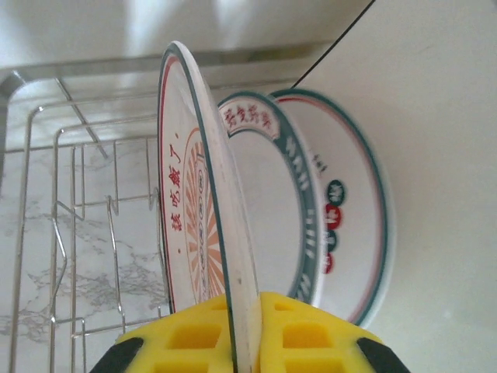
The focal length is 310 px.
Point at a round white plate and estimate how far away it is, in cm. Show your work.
Location: (358, 215)
Opposite edges: (318, 94), (369, 321)
Apparent size = √((369 - 318)² + (321 - 94)²) = 233 px
Actual size ≈ 12.8 cm
Depth = focal length · actual size / apparent size = 310 · 12.8 / 233 = 17.0 cm
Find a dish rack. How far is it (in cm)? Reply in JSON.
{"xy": [94, 116], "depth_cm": 28.0}
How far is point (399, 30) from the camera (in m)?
0.165
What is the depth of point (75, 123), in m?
0.282
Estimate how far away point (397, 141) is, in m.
0.166
